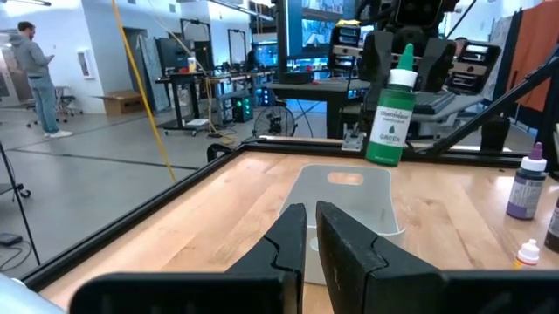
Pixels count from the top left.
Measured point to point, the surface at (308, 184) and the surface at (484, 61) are 0.28m apart.
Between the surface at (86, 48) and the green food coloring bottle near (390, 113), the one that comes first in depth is the green food coloring bottle near (390, 113).
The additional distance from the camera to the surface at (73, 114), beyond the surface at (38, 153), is 2.10m.
